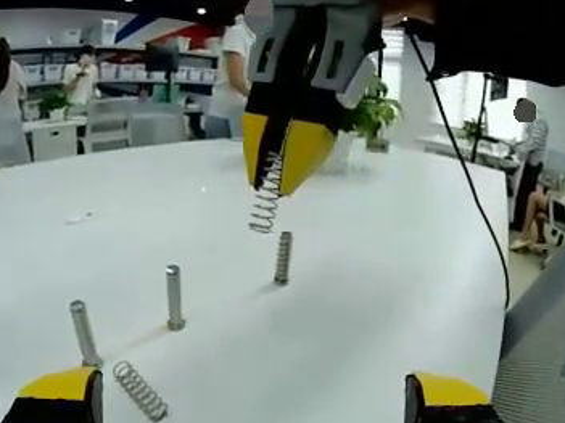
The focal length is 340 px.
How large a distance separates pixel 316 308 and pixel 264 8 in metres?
0.27

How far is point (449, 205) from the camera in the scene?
2.579ft

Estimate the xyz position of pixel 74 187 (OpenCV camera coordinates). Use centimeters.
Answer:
(-45.2, -5.6, 64.4)

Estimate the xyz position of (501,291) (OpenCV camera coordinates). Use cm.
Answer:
(29.5, 10.4, 37.9)

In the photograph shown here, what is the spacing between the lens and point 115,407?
18.1 cm

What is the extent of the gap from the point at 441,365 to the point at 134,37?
20.654 feet

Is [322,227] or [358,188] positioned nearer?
[322,227]

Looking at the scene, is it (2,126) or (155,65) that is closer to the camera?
(2,126)

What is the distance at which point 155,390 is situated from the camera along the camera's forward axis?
0.20m

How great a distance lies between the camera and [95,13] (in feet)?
14.19

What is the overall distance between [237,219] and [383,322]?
307 mm

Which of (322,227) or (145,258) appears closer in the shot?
(145,258)

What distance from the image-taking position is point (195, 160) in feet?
3.28

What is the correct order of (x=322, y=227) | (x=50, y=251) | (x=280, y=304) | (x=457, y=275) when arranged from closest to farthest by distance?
(x=280, y=304)
(x=50, y=251)
(x=457, y=275)
(x=322, y=227)

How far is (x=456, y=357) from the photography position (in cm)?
26.2

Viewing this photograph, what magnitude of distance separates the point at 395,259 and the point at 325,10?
352mm

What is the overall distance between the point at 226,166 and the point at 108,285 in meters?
0.65

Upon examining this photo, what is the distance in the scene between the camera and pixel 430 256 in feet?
1.55

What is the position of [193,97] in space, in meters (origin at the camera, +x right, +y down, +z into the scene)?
(-1.513, -1.993, 5.535)

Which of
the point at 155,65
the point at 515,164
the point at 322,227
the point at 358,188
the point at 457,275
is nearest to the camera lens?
the point at 457,275

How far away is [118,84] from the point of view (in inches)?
187.06

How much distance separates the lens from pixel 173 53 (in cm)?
375.8

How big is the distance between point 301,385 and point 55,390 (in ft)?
0.64
